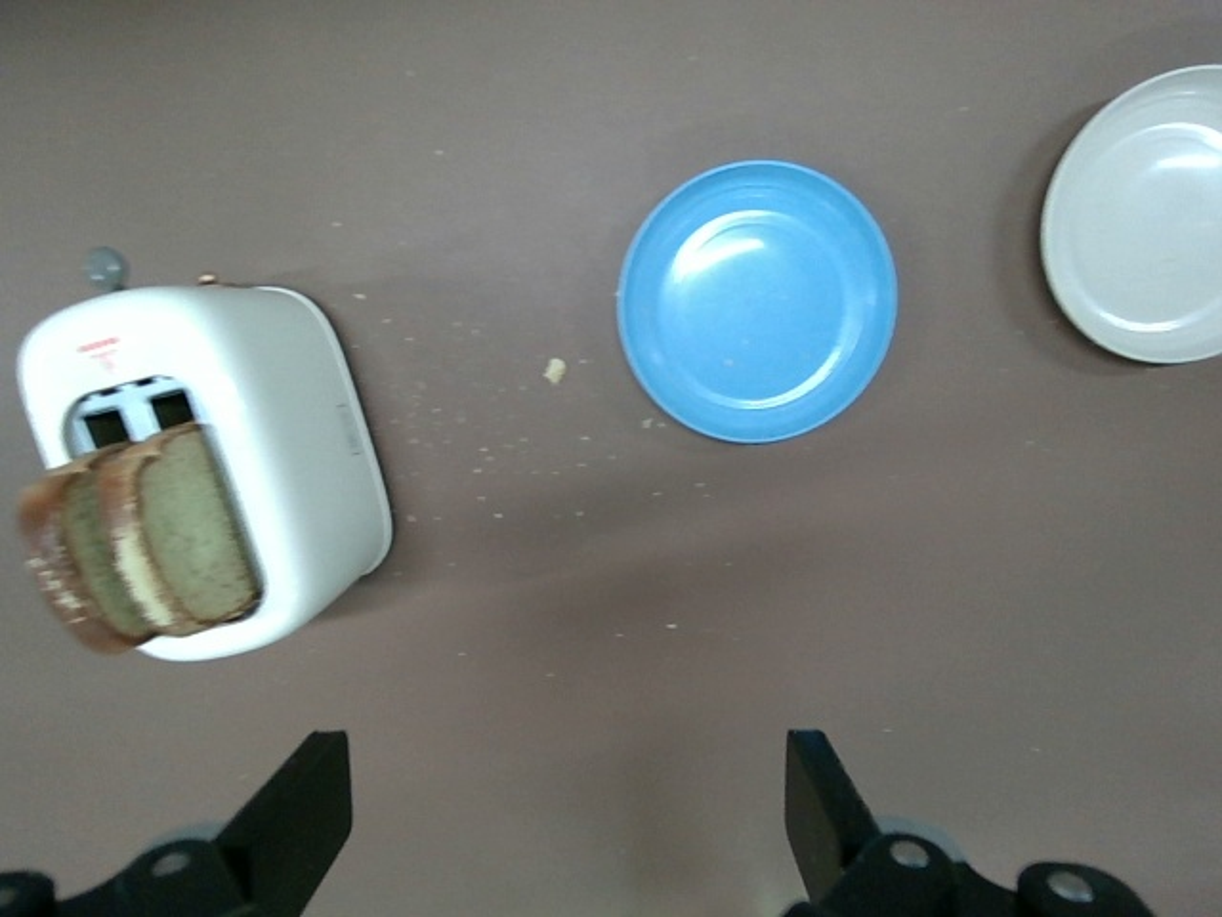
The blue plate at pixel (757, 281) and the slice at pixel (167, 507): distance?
0.404 m
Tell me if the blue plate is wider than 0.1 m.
Yes
